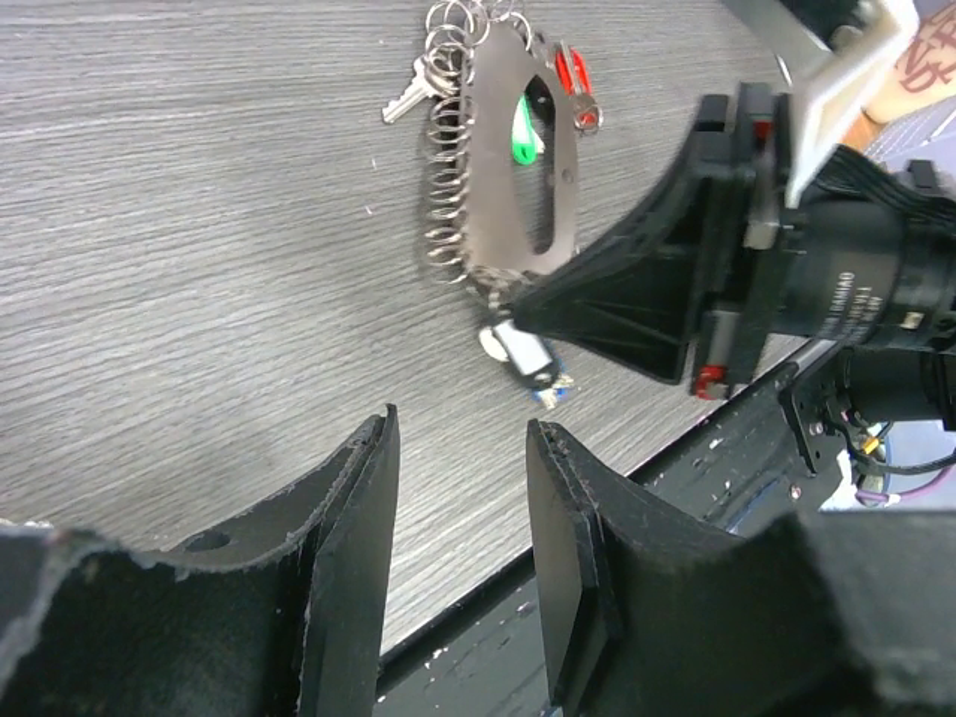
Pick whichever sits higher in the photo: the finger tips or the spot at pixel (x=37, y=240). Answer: The spot at pixel (x=37, y=240).
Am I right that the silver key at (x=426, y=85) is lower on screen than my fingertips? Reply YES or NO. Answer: NO.
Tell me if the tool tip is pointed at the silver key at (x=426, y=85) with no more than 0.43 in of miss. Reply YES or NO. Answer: NO.
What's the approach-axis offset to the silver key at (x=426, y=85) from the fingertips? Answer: 206 mm.
